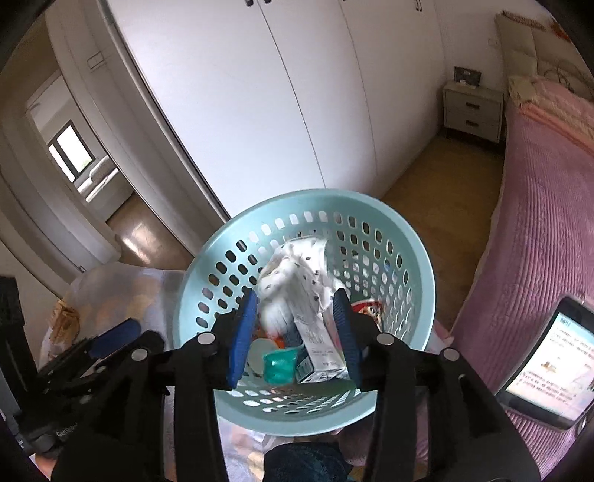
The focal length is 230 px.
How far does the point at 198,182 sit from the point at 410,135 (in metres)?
1.22

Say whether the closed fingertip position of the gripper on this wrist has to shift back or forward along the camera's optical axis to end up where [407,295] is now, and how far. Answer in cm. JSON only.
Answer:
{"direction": "forward", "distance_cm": 7.4}

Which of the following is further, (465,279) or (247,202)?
(465,279)

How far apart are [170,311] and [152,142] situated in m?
0.91

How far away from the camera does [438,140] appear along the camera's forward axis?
1.38 metres

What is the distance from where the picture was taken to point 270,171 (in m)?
0.63

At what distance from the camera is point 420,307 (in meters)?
0.15

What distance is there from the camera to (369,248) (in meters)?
0.28

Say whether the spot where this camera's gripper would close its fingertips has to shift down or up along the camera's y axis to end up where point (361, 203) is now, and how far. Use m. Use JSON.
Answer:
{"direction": "up", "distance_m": 0.078}

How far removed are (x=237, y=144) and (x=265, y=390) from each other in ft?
1.72

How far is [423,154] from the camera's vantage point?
1.33m

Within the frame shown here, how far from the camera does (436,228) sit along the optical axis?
0.96 metres

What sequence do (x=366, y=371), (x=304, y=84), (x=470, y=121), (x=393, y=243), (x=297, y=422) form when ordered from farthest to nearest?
(x=470, y=121) → (x=304, y=84) → (x=393, y=243) → (x=297, y=422) → (x=366, y=371)

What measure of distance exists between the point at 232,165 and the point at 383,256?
0.44 m

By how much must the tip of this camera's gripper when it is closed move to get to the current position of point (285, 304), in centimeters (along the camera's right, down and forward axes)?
(-1.7, 5.1, 17.5)

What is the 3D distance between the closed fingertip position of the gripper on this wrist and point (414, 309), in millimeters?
110

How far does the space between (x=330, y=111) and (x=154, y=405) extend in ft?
2.71

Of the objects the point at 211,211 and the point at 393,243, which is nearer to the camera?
the point at 393,243

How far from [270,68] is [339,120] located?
34.3cm

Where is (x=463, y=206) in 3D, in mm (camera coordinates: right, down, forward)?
(887, -183, 975)

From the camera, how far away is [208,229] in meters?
1.21

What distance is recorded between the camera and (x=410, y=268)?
0.635 feet

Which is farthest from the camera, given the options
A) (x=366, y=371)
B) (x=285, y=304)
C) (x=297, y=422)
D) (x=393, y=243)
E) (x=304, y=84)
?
(x=304, y=84)

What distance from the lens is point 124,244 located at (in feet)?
6.77

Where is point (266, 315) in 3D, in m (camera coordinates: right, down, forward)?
(-0.042, 0.101, 0.297)

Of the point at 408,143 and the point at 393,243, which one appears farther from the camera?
the point at 408,143

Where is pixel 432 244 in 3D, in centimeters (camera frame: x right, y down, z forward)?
(62.0, 1.9, 91.7)
